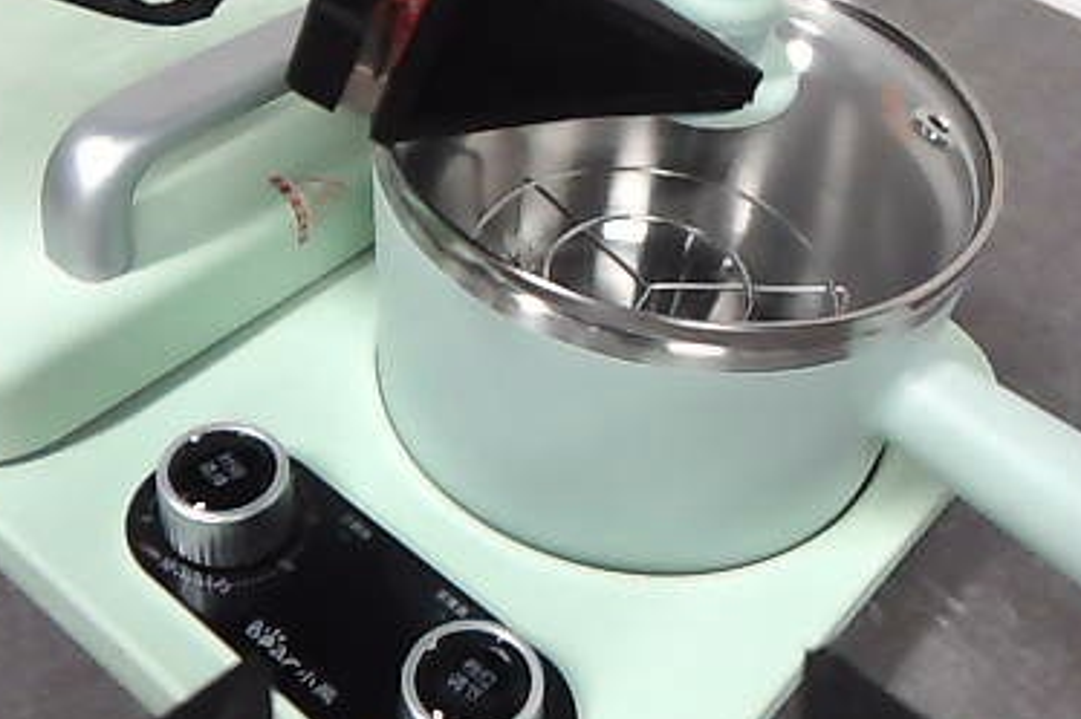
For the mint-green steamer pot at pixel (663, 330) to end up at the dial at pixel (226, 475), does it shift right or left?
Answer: left
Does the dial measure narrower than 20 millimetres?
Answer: no
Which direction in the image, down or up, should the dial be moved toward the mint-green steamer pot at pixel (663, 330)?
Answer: up
